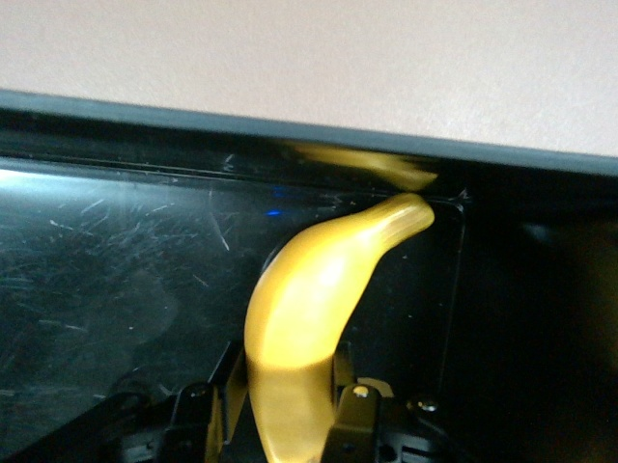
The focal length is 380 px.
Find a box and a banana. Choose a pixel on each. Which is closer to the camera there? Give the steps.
Box: pixel (193, 125), depth: about 9.0 cm
Banana: pixel (309, 309), depth: about 13.3 cm
Comparison: 9.0 < 13.3
Answer: box
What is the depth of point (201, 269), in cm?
17.2
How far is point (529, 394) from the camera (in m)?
0.14
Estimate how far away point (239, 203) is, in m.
0.17
